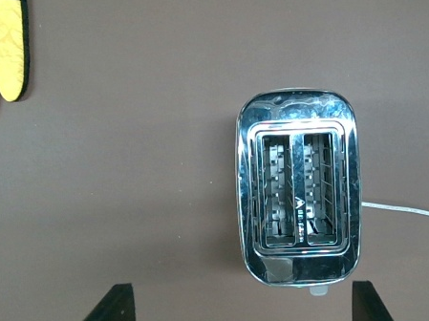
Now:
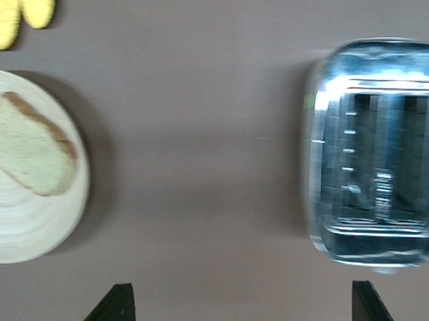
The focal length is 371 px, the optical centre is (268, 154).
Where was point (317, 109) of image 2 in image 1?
[239, 150]
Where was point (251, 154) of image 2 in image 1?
[202, 198]
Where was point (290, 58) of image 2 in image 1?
[230, 111]
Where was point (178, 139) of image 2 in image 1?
[136, 190]
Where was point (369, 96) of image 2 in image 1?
[284, 138]
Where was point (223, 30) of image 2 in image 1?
[170, 92]
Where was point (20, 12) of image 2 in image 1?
out of view
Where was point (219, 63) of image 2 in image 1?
[168, 120]
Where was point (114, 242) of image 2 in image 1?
[80, 290]
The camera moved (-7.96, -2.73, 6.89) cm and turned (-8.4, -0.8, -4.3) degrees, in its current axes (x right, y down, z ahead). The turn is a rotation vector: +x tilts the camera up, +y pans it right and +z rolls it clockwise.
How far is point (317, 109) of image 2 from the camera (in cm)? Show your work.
Same point in image 1: (239, 150)
Lens distortion: small
Corrected for the turn = (239, 150) rotated by (8.4, 0.8, 4.3) degrees = (246, 93)
Parallax in x = 246 - 317 = -71 px
Pixels from centre = 246 - 268 = -22 px
Depth = (focal length * move right - pixels from centre * move ahead) / parallax = (371 * (-7.96) - (-22) * 6.89) / (-71) = (-2953.16 - (-151.58)) / (-71) = -2801.58 / (-71) = 39.5 cm
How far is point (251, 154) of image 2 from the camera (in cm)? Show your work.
Same point in image 1: (202, 198)
Lens distortion: small
Corrected for the turn = (202, 198) rotated by (8.4, 0.8, 4.3) degrees = (207, 139)
Parallax in x = 207 - 251 = -44 px
Pixels from centre = 207 - 268 = -61 px
Depth = (focal length * move right - pixels from centre * move ahead) / parallax = (371 * (-7.96) - (-61) * 6.89) / (-44) = (-2953.16 - (-420.29)) / (-44) = -2532.87 / (-44) = 57.6 cm
